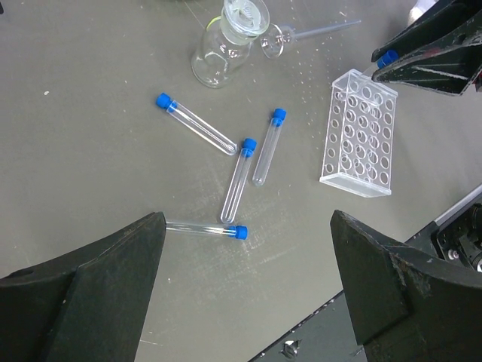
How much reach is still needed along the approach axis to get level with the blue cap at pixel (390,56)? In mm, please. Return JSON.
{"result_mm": 199}
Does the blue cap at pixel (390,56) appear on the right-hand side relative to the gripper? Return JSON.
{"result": true}
